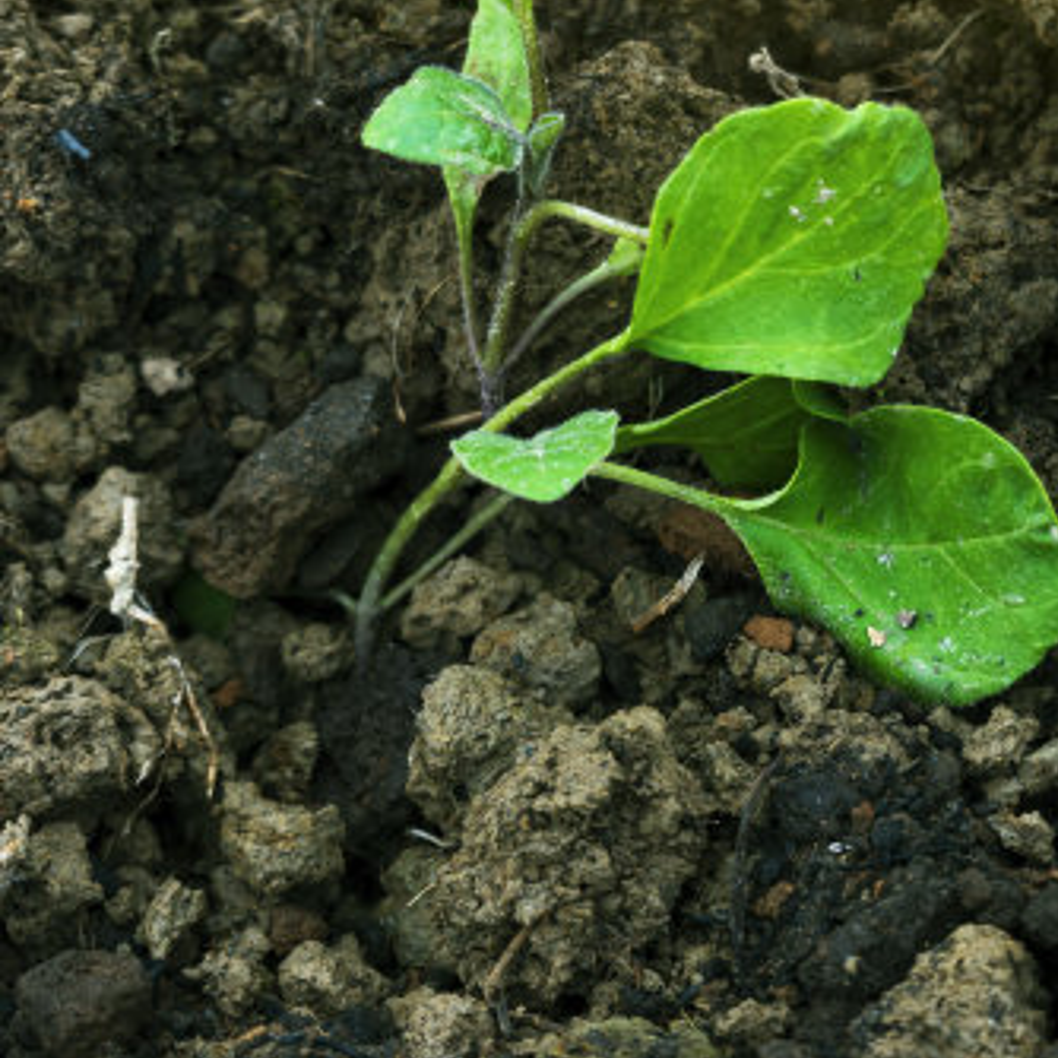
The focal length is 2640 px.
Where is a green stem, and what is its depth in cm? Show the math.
Position in the image: (517, 213)
Opposite edges: (489, 413), (530, 1)
Span in pixels = √((530 − 489)² + (413 − 1)²) = 414 px
True span ≈ 6.2 cm
Depth = focal length × true span / span in pixels = 2640 × 6.2 / 414 = 39.5 cm
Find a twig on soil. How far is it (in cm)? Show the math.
Position in the image: (147, 619)
Opposite edges: (121, 498), (213, 796)
Span in pixels = √((213 − 121)² + (796 − 498)²) = 312 px
True span ≈ 4.6 cm
Depth = focal length × true span / span in pixels = 2640 × 4.6 / 312 = 38.9 cm
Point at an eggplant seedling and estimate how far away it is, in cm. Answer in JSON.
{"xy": [714, 242], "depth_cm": 37.0}
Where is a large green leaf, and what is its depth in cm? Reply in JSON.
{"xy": [917, 549], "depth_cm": 37.7}
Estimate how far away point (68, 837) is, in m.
0.363
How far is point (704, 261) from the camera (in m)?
0.371
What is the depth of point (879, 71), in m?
0.425
